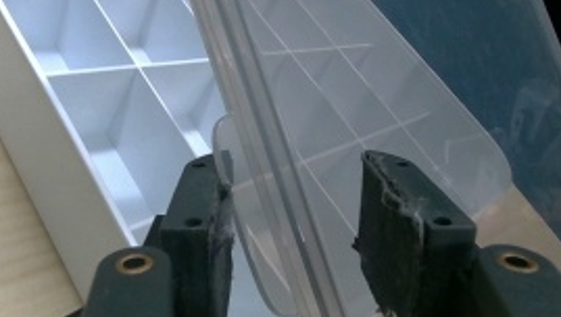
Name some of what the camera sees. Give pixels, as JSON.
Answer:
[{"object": "white divided tray", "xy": [42, 63]}]

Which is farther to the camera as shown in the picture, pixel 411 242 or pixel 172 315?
pixel 411 242

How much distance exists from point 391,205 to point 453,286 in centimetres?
1.8

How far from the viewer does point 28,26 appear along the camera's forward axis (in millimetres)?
254

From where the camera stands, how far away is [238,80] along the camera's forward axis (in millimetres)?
94

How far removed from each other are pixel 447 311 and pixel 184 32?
25.6 cm

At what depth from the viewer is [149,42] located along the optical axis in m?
0.31

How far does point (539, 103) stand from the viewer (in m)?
0.29

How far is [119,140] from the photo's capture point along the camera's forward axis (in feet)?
0.81

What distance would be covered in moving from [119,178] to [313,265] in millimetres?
178

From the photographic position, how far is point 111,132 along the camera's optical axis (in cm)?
24.9

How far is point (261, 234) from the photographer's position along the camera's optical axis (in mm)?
107

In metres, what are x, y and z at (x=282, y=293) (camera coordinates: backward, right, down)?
(-0.110, 0.000, 0.033)

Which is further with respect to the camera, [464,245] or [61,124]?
[61,124]

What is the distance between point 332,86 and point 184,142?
80 mm

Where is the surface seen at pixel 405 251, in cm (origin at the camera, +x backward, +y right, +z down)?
(-8.1, 2.2, 1.6)

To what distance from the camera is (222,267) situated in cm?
8.5

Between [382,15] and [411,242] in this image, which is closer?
[411,242]
